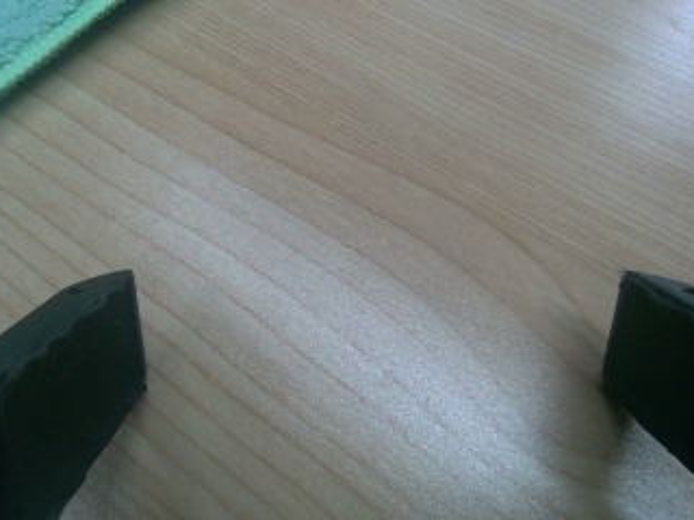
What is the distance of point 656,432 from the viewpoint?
76 millimetres

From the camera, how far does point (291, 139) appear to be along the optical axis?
0.12 m

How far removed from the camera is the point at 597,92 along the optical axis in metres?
0.13

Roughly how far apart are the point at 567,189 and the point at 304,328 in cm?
7.3

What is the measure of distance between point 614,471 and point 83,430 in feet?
0.30

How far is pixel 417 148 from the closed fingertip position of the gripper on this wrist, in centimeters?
3.9

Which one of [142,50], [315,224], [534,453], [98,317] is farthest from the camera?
[142,50]

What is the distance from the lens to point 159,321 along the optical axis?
10.0 centimetres

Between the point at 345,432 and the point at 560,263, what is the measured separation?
0.202 ft

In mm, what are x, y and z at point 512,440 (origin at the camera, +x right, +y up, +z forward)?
(32, -35, 92)

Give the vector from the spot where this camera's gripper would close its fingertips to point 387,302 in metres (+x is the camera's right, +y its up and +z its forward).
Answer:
(0.004, -0.003, -0.009)

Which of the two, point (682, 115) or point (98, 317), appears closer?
point (98, 317)

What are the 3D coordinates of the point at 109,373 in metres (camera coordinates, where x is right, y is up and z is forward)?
(-0.037, -0.018, 0.072)

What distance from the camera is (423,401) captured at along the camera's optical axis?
0.10 meters

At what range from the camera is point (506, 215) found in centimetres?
11.4

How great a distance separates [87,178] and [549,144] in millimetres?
119

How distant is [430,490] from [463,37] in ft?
0.41

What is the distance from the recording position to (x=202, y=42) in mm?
138

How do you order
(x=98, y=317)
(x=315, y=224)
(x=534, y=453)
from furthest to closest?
(x=315, y=224)
(x=534, y=453)
(x=98, y=317)

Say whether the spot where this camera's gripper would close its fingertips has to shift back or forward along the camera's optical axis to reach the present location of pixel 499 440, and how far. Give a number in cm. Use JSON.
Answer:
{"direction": "back", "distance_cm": 2.1}

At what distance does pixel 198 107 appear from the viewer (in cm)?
12.7

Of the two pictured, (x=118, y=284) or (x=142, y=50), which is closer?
(x=118, y=284)

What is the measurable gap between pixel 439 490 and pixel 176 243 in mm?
76

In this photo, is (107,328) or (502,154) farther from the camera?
(502,154)

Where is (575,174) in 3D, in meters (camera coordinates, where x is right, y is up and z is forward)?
(0.057, 0.022, 0.120)

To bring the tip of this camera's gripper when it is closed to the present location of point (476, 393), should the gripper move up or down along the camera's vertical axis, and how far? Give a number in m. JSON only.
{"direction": "down", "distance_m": 0.020}

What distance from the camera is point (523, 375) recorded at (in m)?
0.10
